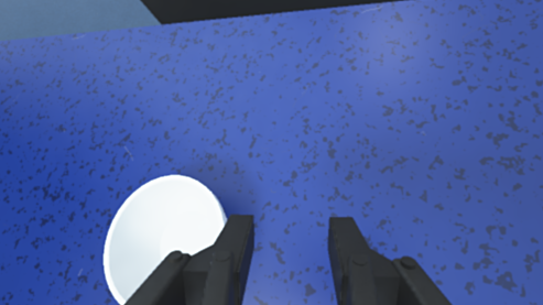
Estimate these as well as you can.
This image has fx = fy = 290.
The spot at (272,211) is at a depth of 20.8 cm.
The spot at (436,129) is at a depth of 19.3 cm.
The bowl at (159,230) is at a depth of 22.1 cm.
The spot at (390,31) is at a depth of 22.8 cm.
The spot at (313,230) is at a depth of 19.6 cm.
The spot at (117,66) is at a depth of 30.3 cm.
